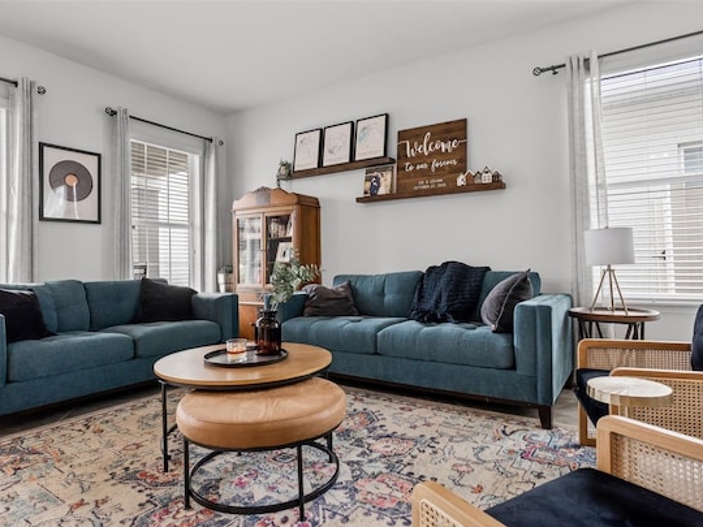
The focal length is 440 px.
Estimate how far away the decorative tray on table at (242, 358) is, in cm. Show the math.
Endpoints: (204, 358), (287, 355)
Actual size ≈ 40.2 cm
Size in pixels = √((287 − 204)² + (358 − 355)²) = 83 px
Distance = focal length × actual size ÷ size in pixels = 440 × 40.2 ÷ 83 = 213.1 cm
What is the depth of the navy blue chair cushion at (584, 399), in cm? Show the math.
Endpoints: (594, 368), (592, 424)
Actual size ≈ 25.1 cm
Size in pixels = √((594 − 592)² + (424 − 368)²) = 56 px
Distance = focal length × actual size ÷ size in pixels = 440 × 25.1 ÷ 56 = 197.2 cm
